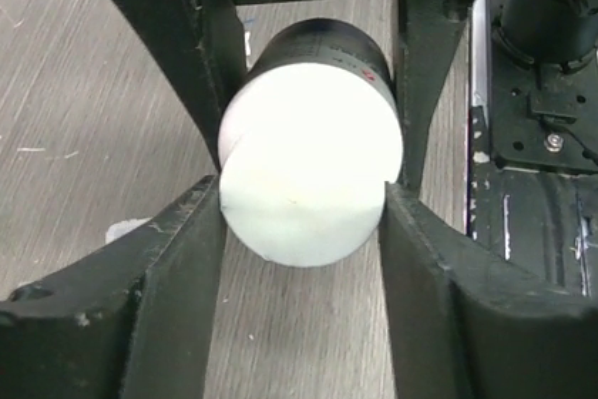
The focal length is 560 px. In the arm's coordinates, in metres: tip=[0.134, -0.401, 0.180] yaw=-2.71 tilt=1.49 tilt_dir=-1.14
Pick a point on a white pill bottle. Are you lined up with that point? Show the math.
White pill bottle: at (309, 134)
Where the gripper would land if lowered straight down: (299, 189)
Error right in the picture ≈ 0.004 m
Error up in the picture ≈ -0.002 m
Picture right, in the arm's axes = (cos(yaw), sin(yaw)) = (cos(-2.71), sin(-2.71)) = (-0.908, -0.418)
Picture up, in the arm's axes = (-sin(yaw), cos(yaw)) = (0.418, -0.908)
Move = error right · picture right + error up · picture up = 0.004 · (-0.908, -0.418) + (-0.002) · (0.418, -0.908) = (-0.004, 0.000) m
Goal = tip + move = (0.134, -0.401) + (-0.004, 0.000) = (0.130, -0.401) m
Distance to move = √((-0.004)² + 0.000²) = 0.004 m
Lined up (within 0.02 m)? 0.004 < 0.02, so yes
